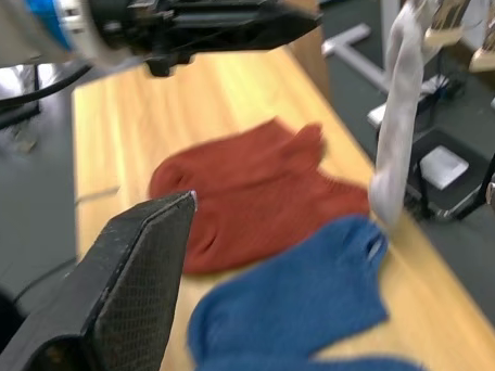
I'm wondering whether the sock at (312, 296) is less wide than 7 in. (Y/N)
Y

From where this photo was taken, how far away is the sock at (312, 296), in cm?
about 33.2 cm

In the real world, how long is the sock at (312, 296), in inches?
about 6.1 in

